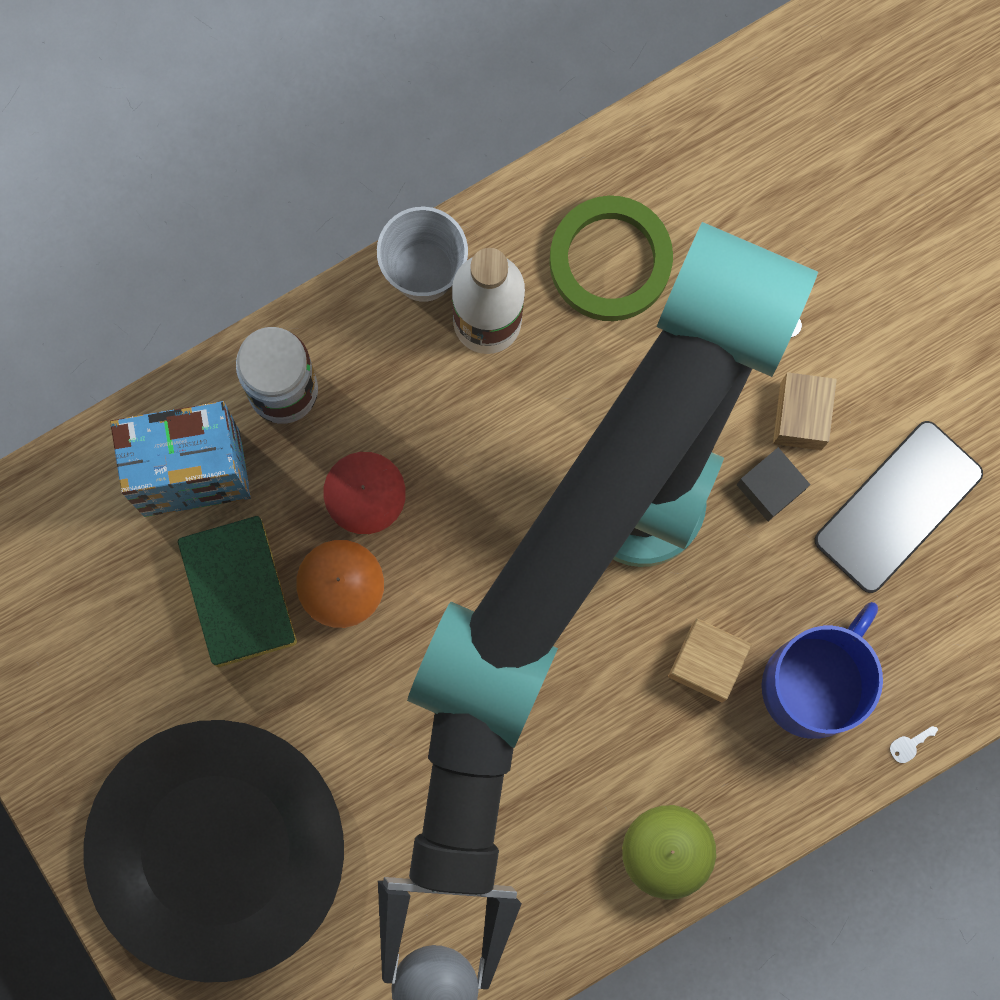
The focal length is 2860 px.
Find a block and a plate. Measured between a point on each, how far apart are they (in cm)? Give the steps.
Block: at (773, 484), depth ≈ 244.3 cm
Plate: at (213, 851), depth ≈ 243.7 cm
Offset in the image plane ≈ 57.1 cm
Depth offset = 244.3 − 243.7 = 0.6 cm
Total distance = √(offset in the image plane² + depth offset²) = √(57.1² + 0.6²) = 57.1 cm
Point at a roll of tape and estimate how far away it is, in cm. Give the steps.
Location: (628, 215)
Edges: (611, 196), (611, 320)
Size in the image = 320 − 196 = 124 px
Real size ≈ 10.9 cm
Distance from the camera = focal length × real size / size in the image = 2860 × 10.9 / 124 = 251.4 cm
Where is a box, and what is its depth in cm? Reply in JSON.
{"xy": [180, 459], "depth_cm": 231.5}
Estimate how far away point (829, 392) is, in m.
2.441
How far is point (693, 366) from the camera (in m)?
2.005
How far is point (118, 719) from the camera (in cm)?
245.4
